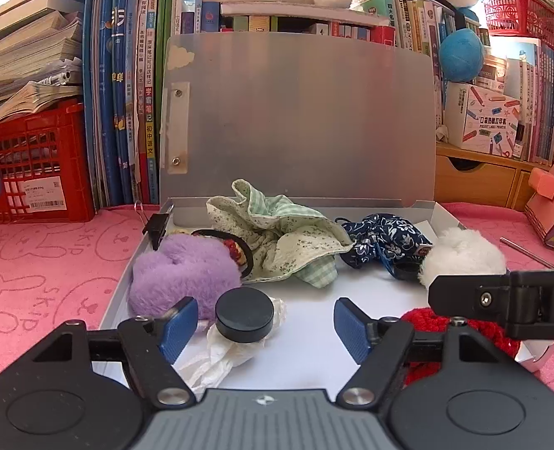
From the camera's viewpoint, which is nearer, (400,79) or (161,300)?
(161,300)

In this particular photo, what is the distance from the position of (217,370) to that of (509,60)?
22.67 inches

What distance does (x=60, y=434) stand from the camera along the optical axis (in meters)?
0.038

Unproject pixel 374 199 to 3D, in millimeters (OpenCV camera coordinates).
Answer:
(105, -28, 326)

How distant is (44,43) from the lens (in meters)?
0.220

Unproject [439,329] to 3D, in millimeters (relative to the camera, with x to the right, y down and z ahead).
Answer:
(87, 55, 144)

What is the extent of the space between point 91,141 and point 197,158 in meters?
0.128

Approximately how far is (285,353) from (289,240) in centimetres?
8.7

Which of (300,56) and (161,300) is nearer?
(161,300)

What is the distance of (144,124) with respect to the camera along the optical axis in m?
0.310

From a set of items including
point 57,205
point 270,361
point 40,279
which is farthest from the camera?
point 57,205

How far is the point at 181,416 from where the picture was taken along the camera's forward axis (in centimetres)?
5.1

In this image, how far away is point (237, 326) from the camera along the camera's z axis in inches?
6.19

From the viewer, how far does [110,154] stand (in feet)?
1.037

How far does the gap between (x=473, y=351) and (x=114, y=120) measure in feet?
1.201

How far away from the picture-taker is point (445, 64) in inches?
13.78

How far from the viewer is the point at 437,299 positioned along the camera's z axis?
0.118 metres

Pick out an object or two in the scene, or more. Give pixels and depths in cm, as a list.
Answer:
- black binder clip (158,225): 25.0 cm
- black round disc (244,315): 16.4 cm
- blue floral pouch (384,235): 26.5 cm
- open grey box (119,294): 17.0 cm
- green checked cloth (280,235): 25.3 cm
- white tissue (221,361): 15.1 cm
